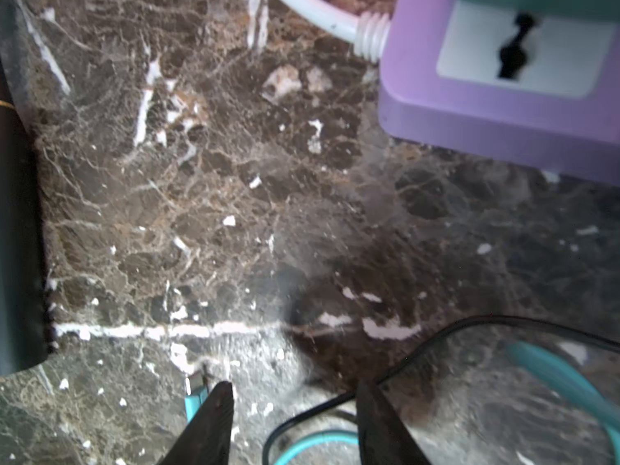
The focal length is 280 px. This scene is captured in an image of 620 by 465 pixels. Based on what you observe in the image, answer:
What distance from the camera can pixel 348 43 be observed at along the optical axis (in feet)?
0.357

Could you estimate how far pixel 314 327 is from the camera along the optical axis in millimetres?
117

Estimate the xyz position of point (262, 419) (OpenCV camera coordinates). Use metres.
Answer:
(-0.022, 0.080, 0.124)

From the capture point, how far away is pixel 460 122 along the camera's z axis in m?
0.080

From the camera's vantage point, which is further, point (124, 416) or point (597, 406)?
point (124, 416)

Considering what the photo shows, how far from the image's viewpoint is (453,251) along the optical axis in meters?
0.104

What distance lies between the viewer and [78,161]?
14.3 centimetres

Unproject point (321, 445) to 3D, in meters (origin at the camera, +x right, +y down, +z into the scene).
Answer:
(0.005, 0.086, 0.119)

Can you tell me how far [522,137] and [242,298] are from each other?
0.366 ft

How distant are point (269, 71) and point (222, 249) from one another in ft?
0.247

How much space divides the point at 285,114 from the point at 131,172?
0.085 m

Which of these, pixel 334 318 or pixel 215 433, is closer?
pixel 215 433

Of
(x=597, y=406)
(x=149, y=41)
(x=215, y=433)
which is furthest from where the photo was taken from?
(x=149, y=41)

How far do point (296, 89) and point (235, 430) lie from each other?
0.480 ft

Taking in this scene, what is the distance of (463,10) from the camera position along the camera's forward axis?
7.2 cm

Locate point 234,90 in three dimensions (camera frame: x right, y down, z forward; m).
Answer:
(-0.033, -0.058, 0.120)

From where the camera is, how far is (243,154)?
4.75 inches

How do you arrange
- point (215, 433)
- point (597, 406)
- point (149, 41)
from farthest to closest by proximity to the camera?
point (149, 41)
point (597, 406)
point (215, 433)

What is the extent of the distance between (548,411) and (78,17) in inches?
10.38

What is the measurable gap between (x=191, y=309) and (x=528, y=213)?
0.141 metres

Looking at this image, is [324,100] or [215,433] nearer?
[215,433]

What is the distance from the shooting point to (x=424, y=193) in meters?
0.105

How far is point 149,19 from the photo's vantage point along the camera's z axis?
12.9 centimetres
